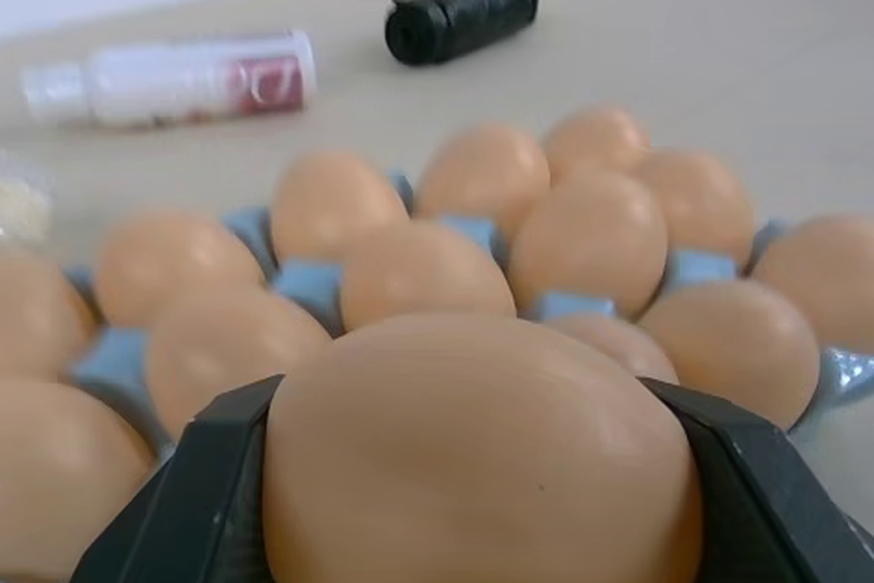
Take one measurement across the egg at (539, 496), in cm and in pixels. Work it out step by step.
True span ≈ 4.5 cm
Edge pixels: (263, 496), (699, 496)
Span in pixels = 699 − 263 = 436 px
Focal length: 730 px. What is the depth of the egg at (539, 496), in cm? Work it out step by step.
Distance = focal length × true span ÷ span in pixels = 730 × 4.5 ÷ 436 = 7.5 cm
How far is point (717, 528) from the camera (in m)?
0.073
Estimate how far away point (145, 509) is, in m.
0.068
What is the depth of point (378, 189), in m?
0.236
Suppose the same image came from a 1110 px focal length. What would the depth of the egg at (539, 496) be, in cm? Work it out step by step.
Distance = focal length × true span ÷ span in pixels = 1110 × 4.5 ÷ 436 = 11.5 cm
